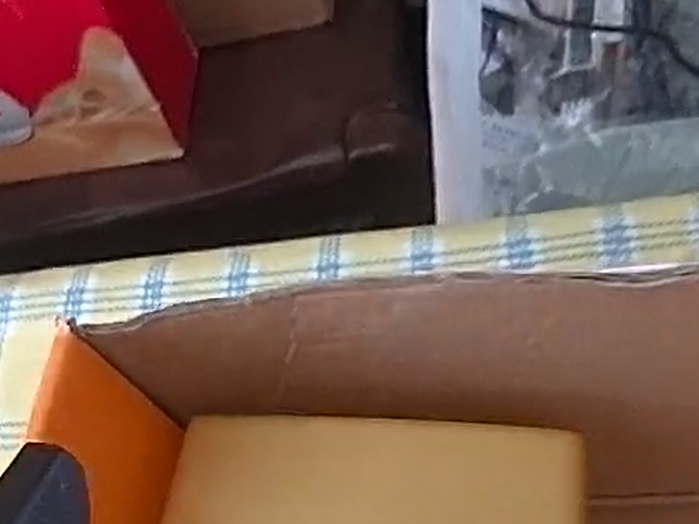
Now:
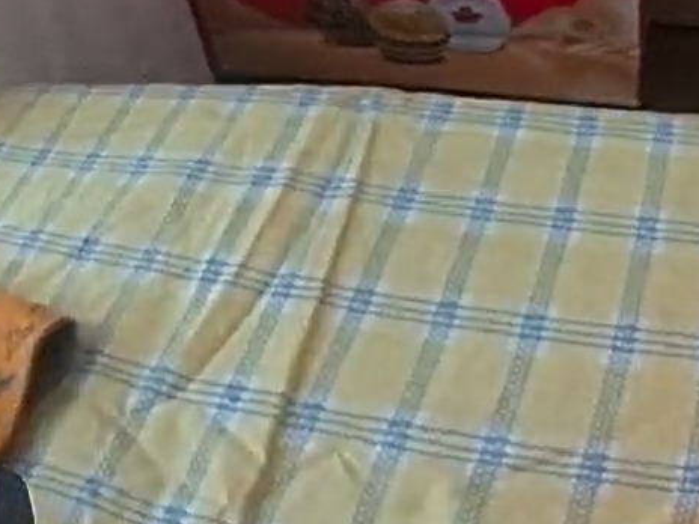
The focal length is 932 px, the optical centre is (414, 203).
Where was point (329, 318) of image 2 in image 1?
out of view
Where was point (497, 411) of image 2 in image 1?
out of view
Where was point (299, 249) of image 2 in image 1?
out of view
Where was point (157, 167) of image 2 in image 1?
out of view
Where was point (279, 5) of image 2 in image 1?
out of view
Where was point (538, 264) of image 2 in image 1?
out of view
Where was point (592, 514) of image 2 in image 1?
out of view
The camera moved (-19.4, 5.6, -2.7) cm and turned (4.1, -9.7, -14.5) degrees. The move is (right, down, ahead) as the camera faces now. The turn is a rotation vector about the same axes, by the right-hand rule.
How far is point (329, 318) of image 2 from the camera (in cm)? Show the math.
In image 1: out of view, so can't triangulate
Estimated depth ~ 31.0 cm
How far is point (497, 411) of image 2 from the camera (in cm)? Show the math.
In image 1: out of view, so can't triangulate
Estimated depth ~ 27.6 cm
